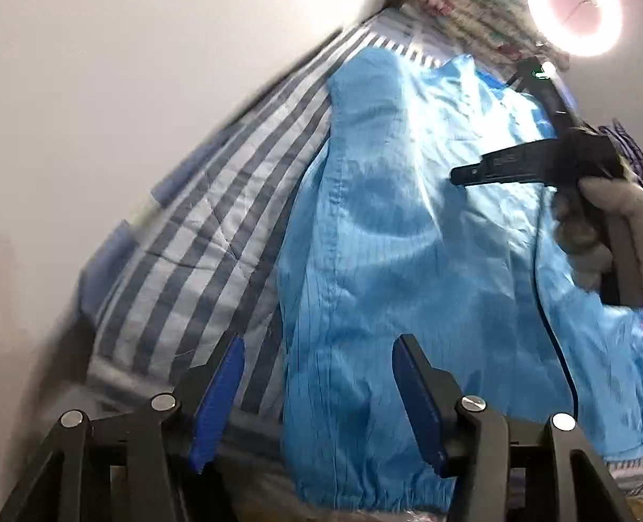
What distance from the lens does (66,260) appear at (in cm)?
14.3

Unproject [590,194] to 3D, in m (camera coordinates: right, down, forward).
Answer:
(0.194, -0.047, 0.171)

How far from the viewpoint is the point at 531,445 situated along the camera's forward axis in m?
0.055

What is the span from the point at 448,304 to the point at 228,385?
0.577 feet

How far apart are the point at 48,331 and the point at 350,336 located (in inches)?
7.07

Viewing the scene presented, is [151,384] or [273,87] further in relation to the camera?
[273,87]

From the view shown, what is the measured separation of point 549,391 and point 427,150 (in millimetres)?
267

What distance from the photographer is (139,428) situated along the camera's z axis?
0.196 feet

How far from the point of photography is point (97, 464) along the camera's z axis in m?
0.052

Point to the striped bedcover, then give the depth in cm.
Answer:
(209,261), 18.7 cm

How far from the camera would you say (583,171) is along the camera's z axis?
165mm

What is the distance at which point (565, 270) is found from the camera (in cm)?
30.2

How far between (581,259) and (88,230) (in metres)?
0.335

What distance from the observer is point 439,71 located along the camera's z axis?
1.667ft

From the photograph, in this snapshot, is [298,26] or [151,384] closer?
[151,384]

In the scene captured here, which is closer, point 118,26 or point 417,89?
point 118,26

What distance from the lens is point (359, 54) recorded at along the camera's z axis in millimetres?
338

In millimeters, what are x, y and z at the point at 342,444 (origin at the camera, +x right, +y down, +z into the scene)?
(11, 92, 144)
